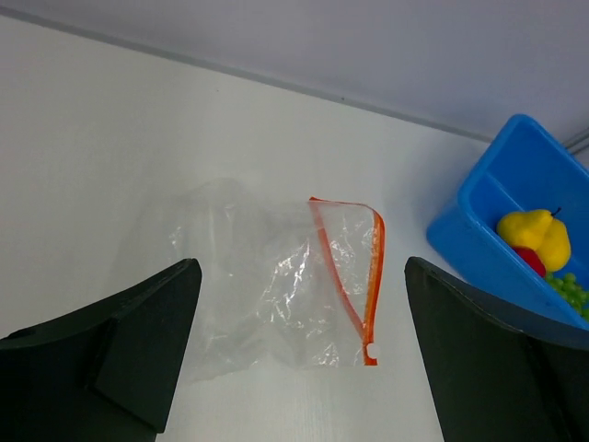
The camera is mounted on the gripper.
[request] Now find how far the bag at (267, 276) is from point (213, 302). [inches]
[reply] 3.1 inches.
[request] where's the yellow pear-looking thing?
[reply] in the blue bin
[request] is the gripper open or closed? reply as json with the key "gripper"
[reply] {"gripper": "open"}
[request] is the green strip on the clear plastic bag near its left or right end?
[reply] the strip is actually orange-red, not green, and it's near the right end.
[request] Give me the depth of point (394, 403). [inches]
[reply] 18.3 inches.
